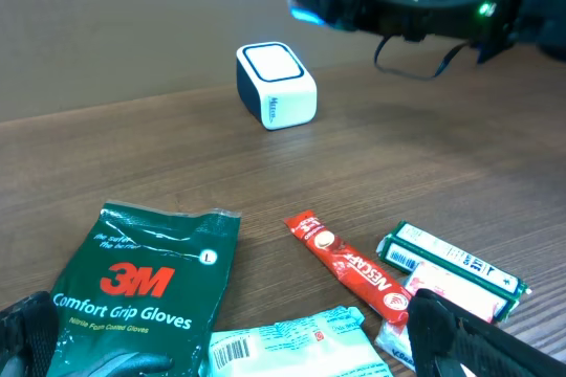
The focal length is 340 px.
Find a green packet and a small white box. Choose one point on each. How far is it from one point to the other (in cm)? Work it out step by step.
Green packet: at (139, 288), depth ≈ 25.7 cm
Small white box: at (274, 80), depth ≈ 46.7 cm
Difference in the image plane ≈ 25.8 cm
Depth difference = 46.7 - 25.7 = 21.0 cm
Straight-line distance = √(difference in the image plane² + depth difference²) = √(25.8² + 21.0²) = 33.3 cm
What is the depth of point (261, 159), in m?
0.430
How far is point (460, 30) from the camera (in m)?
0.276
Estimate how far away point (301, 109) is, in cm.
48.1
